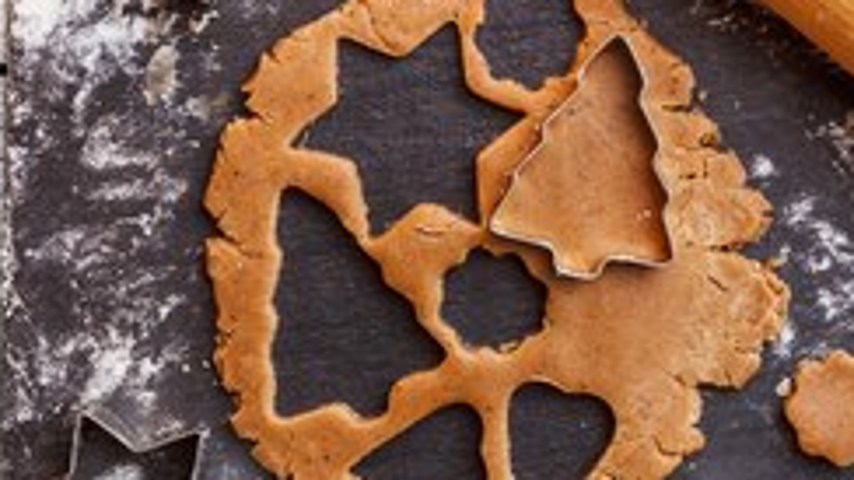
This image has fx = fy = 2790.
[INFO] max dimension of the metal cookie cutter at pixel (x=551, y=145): 0.066 m
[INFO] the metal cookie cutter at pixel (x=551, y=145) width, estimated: 0.041 m
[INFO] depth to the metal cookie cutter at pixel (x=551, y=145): 0.734 m
